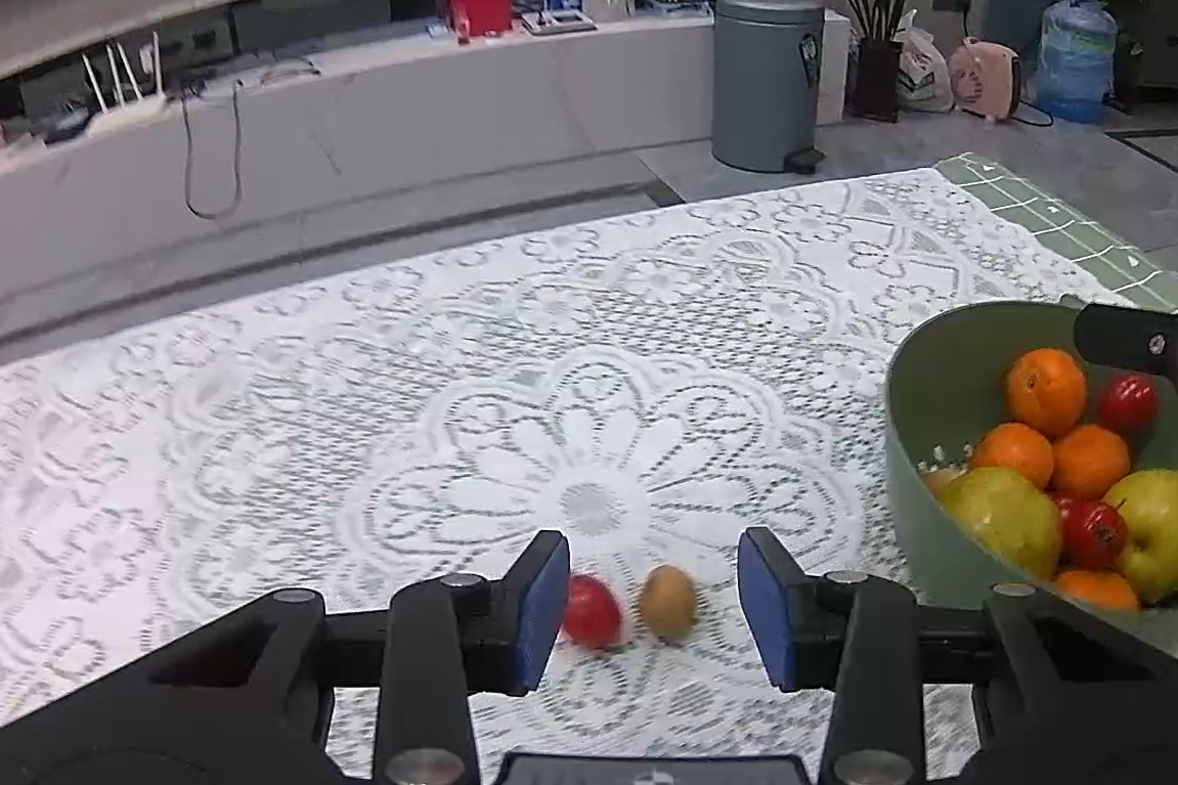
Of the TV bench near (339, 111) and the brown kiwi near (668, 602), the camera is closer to the brown kiwi.
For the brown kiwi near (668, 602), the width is 2.6cm.
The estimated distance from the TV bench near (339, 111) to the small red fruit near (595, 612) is 151.5cm.
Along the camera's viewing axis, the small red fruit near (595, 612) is 29.0cm out.
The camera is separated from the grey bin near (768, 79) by 160.0cm.
